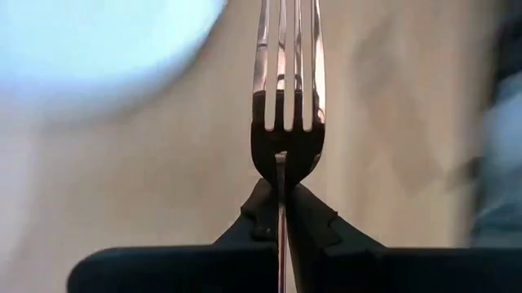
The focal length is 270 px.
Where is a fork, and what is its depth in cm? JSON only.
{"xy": [287, 150], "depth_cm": 8.8}
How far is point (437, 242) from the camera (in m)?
0.307
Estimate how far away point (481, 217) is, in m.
0.338
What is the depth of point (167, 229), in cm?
18.2
